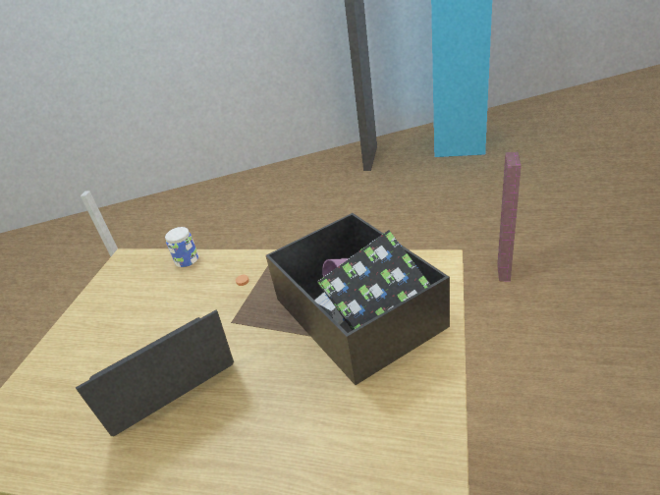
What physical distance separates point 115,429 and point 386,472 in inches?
25.26

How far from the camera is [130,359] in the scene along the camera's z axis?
1.06m

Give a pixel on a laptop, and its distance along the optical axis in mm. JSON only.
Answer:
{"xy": [157, 373], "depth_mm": 1139}

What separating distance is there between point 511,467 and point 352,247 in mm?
1059

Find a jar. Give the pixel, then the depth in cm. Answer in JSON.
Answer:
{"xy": [182, 247], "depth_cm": 163.5}

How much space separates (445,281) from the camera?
1.21 meters

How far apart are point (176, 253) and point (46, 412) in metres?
0.62

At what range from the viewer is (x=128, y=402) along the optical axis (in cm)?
112.9

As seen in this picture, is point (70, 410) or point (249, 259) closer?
point (70, 410)

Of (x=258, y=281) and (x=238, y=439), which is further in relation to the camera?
(x=258, y=281)

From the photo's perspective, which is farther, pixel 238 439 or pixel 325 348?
pixel 325 348

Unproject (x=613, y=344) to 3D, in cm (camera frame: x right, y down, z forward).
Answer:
(123.3, 42.3, 227.0)

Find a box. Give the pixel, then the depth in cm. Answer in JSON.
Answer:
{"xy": [372, 281], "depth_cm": 117.6}

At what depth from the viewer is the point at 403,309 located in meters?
1.17

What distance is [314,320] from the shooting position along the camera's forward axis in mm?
1250

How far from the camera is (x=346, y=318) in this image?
117.2 cm

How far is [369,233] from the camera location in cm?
144.3

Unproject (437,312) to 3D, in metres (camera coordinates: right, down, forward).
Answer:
(0.264, 0.162, 1.249)

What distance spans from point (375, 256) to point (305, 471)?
49.7 cm

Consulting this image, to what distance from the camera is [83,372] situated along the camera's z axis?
134.7 centimetres
